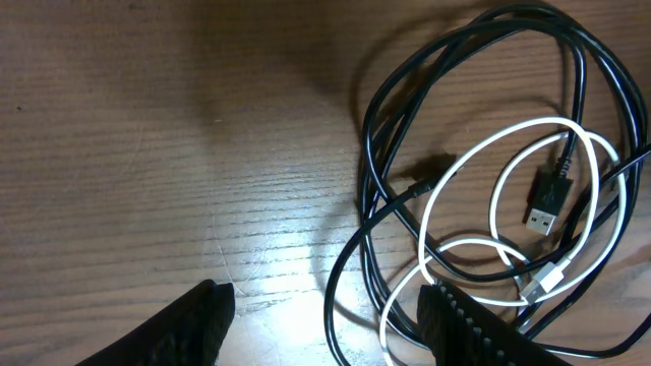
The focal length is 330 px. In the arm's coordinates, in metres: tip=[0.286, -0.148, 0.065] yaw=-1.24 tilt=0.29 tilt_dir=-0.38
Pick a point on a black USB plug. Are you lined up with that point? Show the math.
Black USB plug: at (552, 187)
Where the gripper would land: (298, 214)
Offset right in the picture ≈ 0.141 m
Offset up in the picture ≈ 0.012 m
Picture right, in the arm's axes = (cos(yaw), sin(yaw)) = (cos(-1.24), sin(-1.24)) = (0.325, -0.946)
Picture up, in the arm's axes = (-sin(yaw), cos(yaw)) = (0.946, 0.325)
Move = offset right * picture right + offset up * picture up = 0.141 * (0.325, -0.946) + 0.012 * (0.946, 0.325) = (0.057, -0.129) m
New position = tip + move = (0.286, -0.148) + (0.057, -0.129) = (0.343, -0.277) m
Length of the move = sqrt(0.057^2 + (-0.129)^2) = 0.141 m
Lined up (within 0.02 m)? 0.141 >= 0.02, so no
